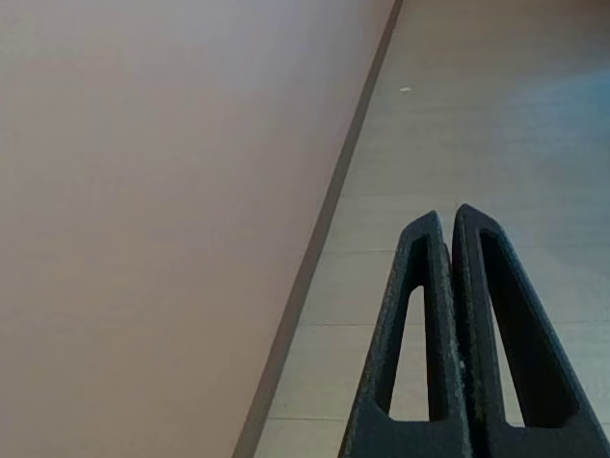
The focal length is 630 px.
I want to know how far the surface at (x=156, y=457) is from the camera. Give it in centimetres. 70.4 centimetres
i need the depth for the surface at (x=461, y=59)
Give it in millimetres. 1917 millimetres
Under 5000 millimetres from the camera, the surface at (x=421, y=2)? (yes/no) yes
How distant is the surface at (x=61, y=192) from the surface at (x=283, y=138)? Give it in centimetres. 58.3 centimetres
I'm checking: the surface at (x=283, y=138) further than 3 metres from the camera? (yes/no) no
